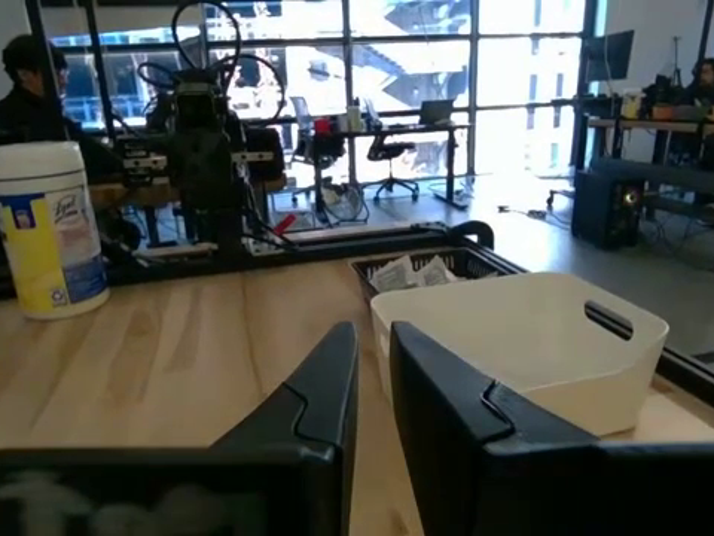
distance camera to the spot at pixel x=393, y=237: 0.88 m
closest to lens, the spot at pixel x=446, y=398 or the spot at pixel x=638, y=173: the spot at pixel x=446, y=398
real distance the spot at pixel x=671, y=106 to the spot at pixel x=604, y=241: 0.95 m
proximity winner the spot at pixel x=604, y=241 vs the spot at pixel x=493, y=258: the spot at pixel x=493, y=258
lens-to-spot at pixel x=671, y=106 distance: 3.20 m
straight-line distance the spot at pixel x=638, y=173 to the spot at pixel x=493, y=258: 3.10 m
